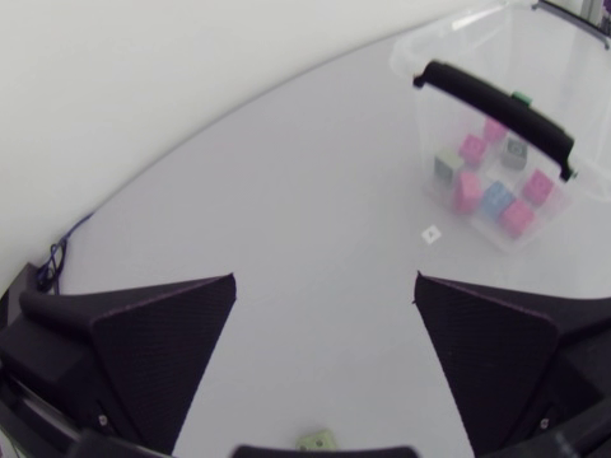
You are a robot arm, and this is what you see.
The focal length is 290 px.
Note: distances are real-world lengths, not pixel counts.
What's the straight distance from the spot at (306, 415) over to the spot at (476, 55)?
The distance is about 16.1 inches.
Who is nearer to the camera, the spot at (306, 415) or the spot at (171, 228)?
I'd say the spot at (306, 415).
How long would a straight line from the spot at (145, 134) to the spot at (303, 323) be?
Close to 15.9 inches.
I need to know which is nearer the camera, the spot at (476, 55) or the spot at (306, 41).
The spot at (476, 55) is the nearer one.
How big is the depth gap between the spot at (145, 134) and the spot at (303, 323)?
Roughly 5.7 inches.
distance camera the spot at (228, 168)
About 16.1 inches.
Measure the spot at (228, 168) to the spot at (306, 41), straight line.
approx 10.6 inches
